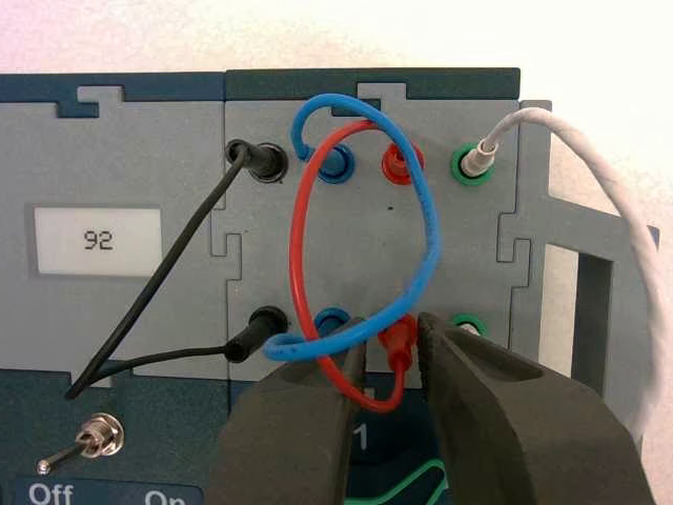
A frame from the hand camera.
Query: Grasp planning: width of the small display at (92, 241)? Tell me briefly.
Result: roughly 24 mm
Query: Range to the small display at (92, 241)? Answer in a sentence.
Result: That's 162 mm.
